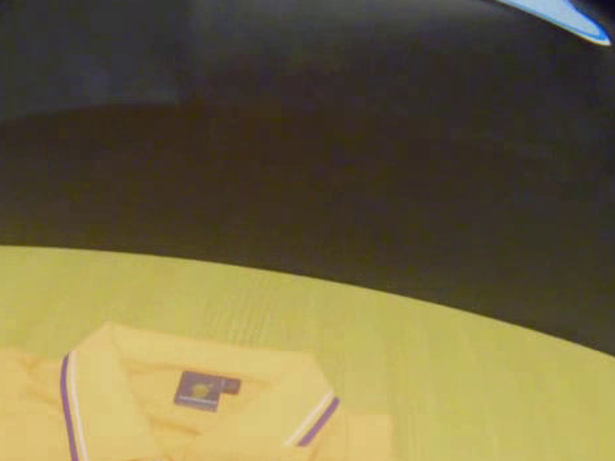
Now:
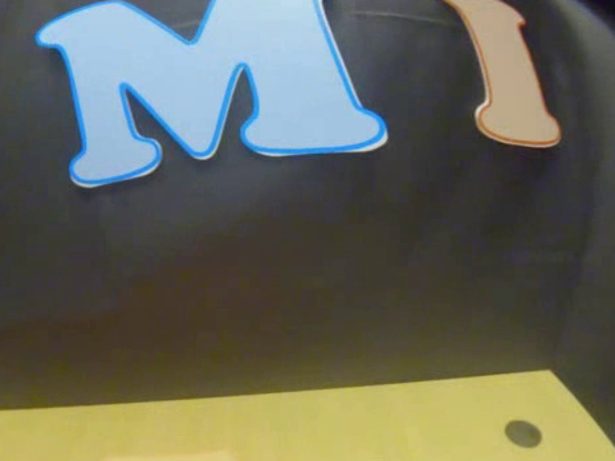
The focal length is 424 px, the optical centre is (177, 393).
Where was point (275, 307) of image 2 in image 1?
[433, 163]
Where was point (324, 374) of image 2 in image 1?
[457, 285]
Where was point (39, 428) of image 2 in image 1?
[19, 274]
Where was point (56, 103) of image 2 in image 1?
out of view
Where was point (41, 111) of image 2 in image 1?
out of view
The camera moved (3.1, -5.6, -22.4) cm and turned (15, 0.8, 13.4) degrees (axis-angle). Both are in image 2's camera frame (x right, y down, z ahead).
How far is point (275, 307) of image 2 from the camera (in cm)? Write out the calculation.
In image 1: (433, 163)
Lens distortion: too large to triangulate
Estimated depth: about 52.7 cm
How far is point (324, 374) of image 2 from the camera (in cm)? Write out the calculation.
In image 1: (457, 285)
Lens distortion: too large to triangulate
Estimated depth: about 59.5 cm
